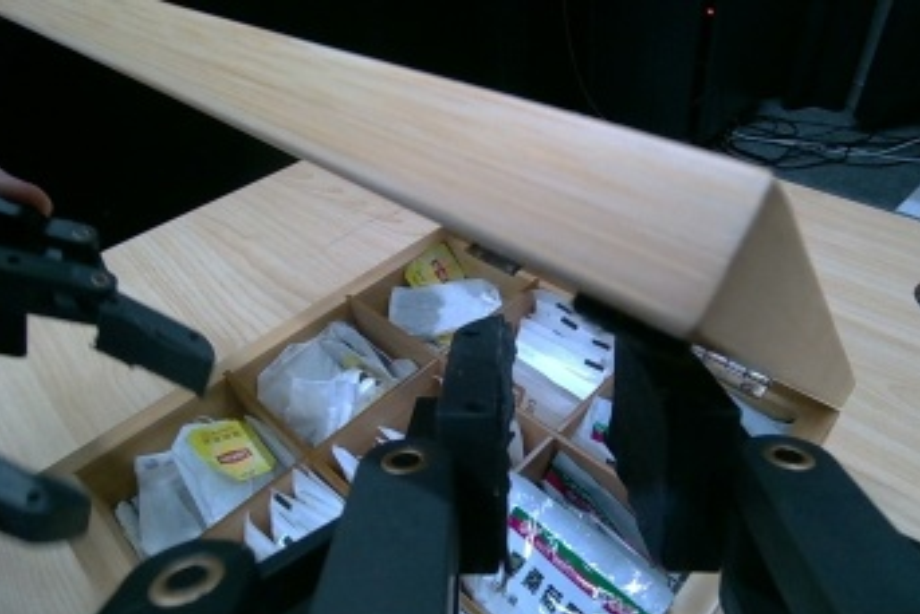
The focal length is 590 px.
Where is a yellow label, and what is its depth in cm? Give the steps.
Position in the image: (226, 443)
Opposite edges: (213, 465), (253, 433)
Size in the image = √((253 - 213)² + (465 - 433)²) = 51 px
Actual size ≈ 2.1 cm
Distance from the camera = focal length · actual size / size in the image = 590 · 2.1 / 51 = 24.3 cm
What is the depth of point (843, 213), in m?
0.462
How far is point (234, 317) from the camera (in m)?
0.411
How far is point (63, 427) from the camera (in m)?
0.349
